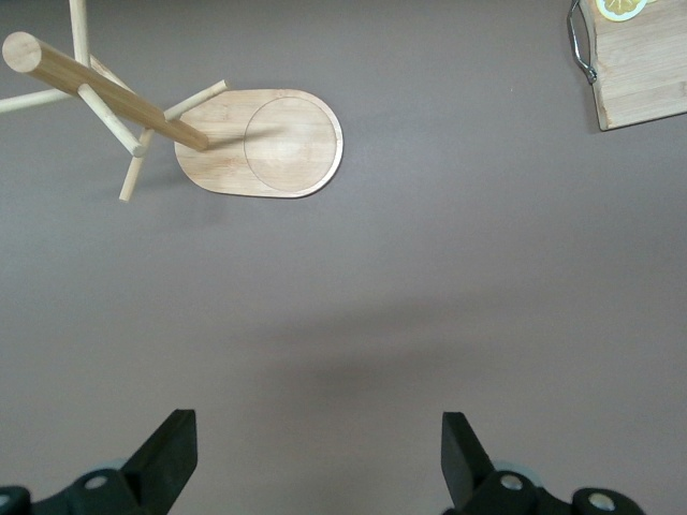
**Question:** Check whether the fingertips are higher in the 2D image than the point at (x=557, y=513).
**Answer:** yes

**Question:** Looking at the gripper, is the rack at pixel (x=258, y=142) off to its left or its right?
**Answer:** left

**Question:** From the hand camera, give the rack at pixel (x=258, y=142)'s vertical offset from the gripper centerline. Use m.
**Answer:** up by 0.183

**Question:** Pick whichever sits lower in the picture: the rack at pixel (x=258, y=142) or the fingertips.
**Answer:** the fingertips

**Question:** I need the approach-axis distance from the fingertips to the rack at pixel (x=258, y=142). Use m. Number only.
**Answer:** 0.383

